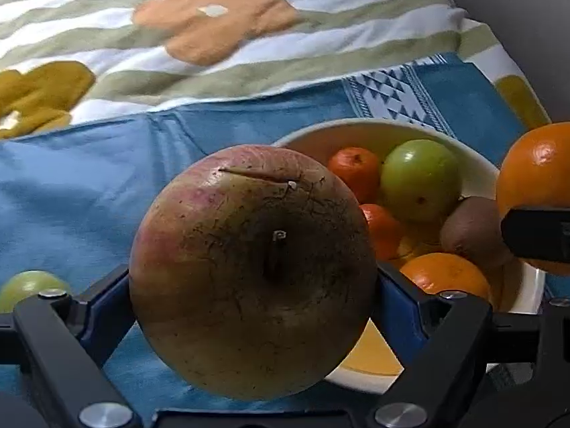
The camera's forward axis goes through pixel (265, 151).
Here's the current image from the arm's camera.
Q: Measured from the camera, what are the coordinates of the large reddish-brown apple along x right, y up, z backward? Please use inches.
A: (0.0, -1.0, -4.4)
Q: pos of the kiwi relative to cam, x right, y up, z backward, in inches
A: (5.1, -1.7, -10.7)
